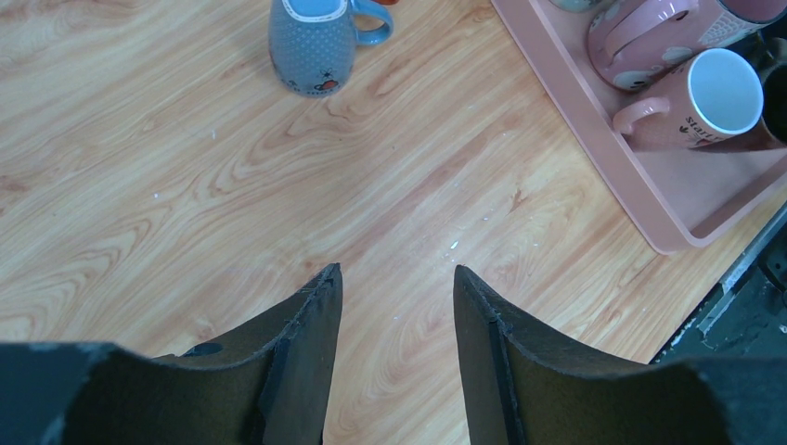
If arms enter from the left and right edges of the photo and the nearer arm always does the grasp, should the left arm take the pink patterned mug at pixel 684,27? -> no
Panning which way, right or left, would carry the small pink mug at pixel 712,81 out of view before it ever reaches the centre? -> left
